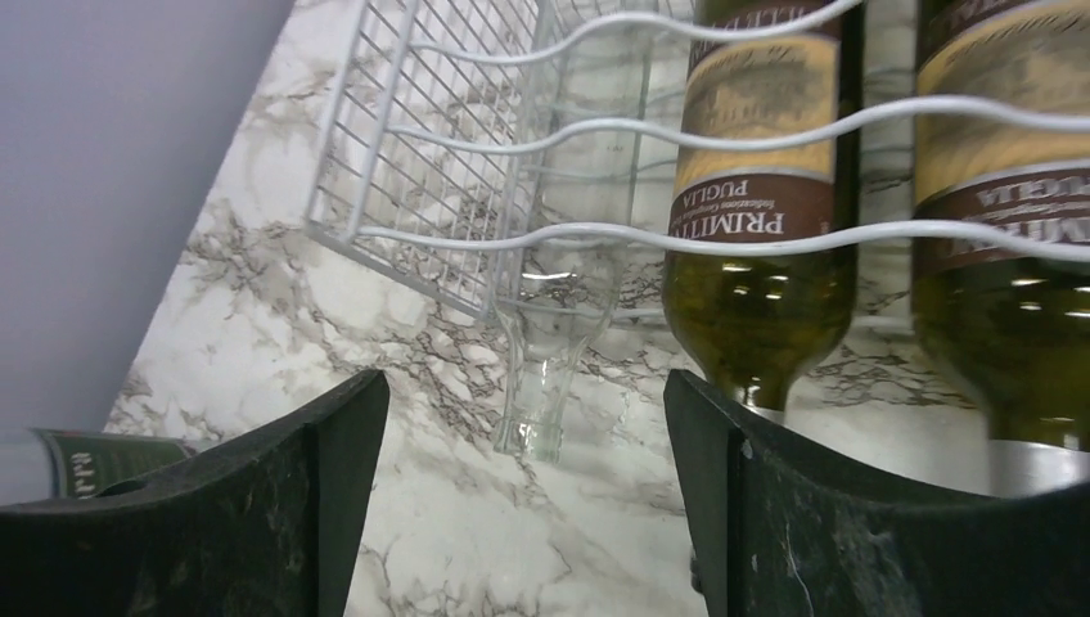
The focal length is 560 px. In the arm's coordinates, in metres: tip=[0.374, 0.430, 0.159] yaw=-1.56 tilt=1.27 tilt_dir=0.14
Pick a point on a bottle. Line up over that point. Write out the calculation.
Bottle: at (1000, 302)
Where the gripper would land: (654, 445)
Gap right in the picture ~ 0.127 m
Gap up in the picture ~ 0.027 m
Picture right, in the arm's axes = (cos(yaw), sin(yaw)) = (cos(-1.56), sin(-1.56)) = (0.011, -1.000)
Picture up, in the arm's axes = (-sin(yaw), cos(yaw)) = (1.000, 0.011)
Move = gap right * picture right + gap up * picture up = 0.127 * (0.011, -1.000) + 0.027 * (1.000, 0.011) = (0.028, -0.127) m
Target = tip + move = (0.374, 0.430) + (0.028, -0.127) = (0.402, 0.303) m
Length of the move = sqrt(0.028**2 + (-0.127)**2) = 0.130 m
Lined up to begin with (within 0.02 m)? 0.130 >= 0.02, so no
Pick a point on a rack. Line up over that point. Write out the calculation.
Rack: at (410, 199)
Where the gripper would land: (654, 445)
Gap right in the picture ~ -0.150 m
Gap up in the picture ~ 0.171 m
Picture right, in the arm's axes = (cos(yaw), sin(yaw)) = (cos(-1.56), sin(-1.56)) = (0.011, -1.000)
Picture up, in the arm's axes = (-sin(yaw), cos(yaw)) = (1.000, 0.011)
Move = gap right * picture right + gap up * picture up = -0.150 * (0.011, -1.000) + 0.171 * (1.000, 0.011) = (0.169, 0.152) m
Target = tip + move = (0.374, 0.430) + (0.169, 0.152) = (0.543, 0.582) m
Length of the move = sqrt(0.169**2 + 0.152**2) = 0.227 m
Lined up to begin with (within 0.02 m)? 0.227 >= 0.02, so no
